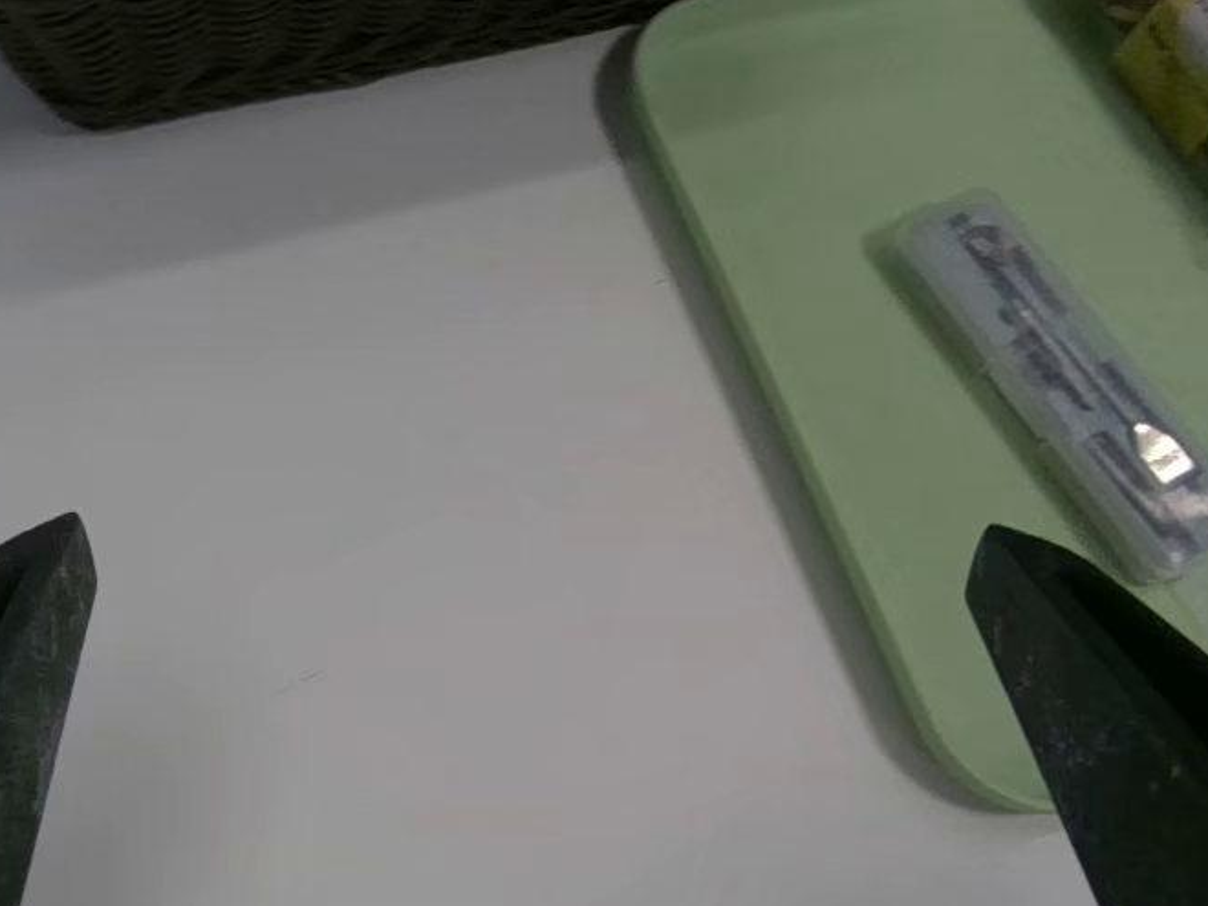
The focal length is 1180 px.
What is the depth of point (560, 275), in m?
0.35
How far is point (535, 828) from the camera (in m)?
0.29
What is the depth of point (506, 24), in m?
0.36
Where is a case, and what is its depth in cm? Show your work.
Position in the image: (1077, 385)
Edge pixels: (925, 210), (1203, 558)
Apparent size = sqrt((1203 - 925)**2 + (558 - 210)**2) = 445 px
True size ~ 12.5 cm
Distance = focal length * true size / apparent size = 1180 * 12.5 / 445 = 33.1 cm
